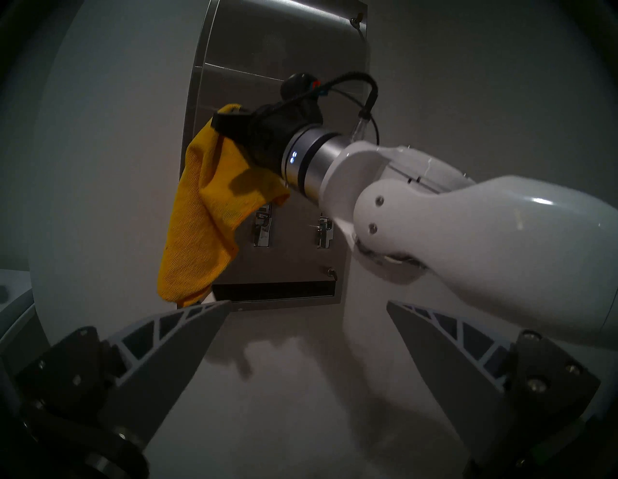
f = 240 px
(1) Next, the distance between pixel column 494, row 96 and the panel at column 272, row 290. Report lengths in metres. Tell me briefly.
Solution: The distance is about 0.656 m.
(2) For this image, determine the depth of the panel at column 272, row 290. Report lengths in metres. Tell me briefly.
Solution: 0.429 m, roughly.
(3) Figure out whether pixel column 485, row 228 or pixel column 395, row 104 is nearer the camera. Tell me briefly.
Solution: Pixel column 485, row 228 is closer to the camera.
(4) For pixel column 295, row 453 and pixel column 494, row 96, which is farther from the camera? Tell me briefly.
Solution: Farther: pixel column 295, row 453
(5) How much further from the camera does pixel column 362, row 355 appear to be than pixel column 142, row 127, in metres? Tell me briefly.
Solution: Estimated 0.273 m.
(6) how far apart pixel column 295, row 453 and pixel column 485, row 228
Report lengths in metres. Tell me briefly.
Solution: ~0.759 m
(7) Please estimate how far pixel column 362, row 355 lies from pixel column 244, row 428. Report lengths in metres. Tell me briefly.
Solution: 0.347 m
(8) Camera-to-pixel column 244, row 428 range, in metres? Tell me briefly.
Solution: 0.498 m from the camera.
